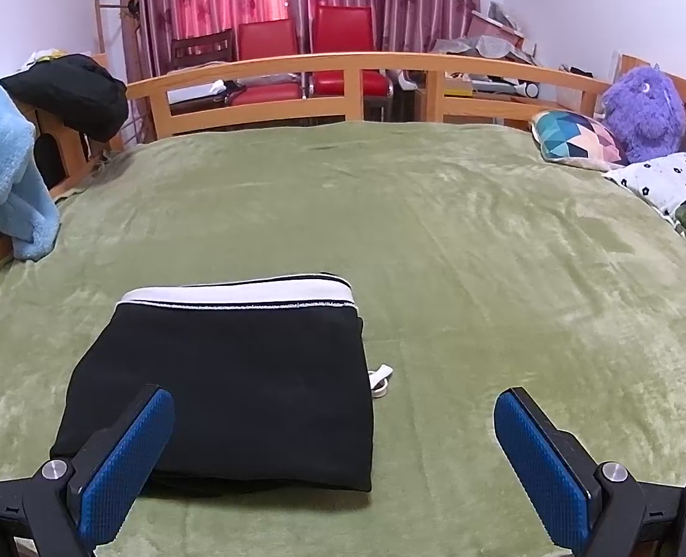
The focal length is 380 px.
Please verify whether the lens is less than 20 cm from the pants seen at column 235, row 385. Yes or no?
No.
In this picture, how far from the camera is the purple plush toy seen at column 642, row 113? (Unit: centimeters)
88.6
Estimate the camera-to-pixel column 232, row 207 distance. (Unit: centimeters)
76.0
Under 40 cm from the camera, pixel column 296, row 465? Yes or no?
Yes.
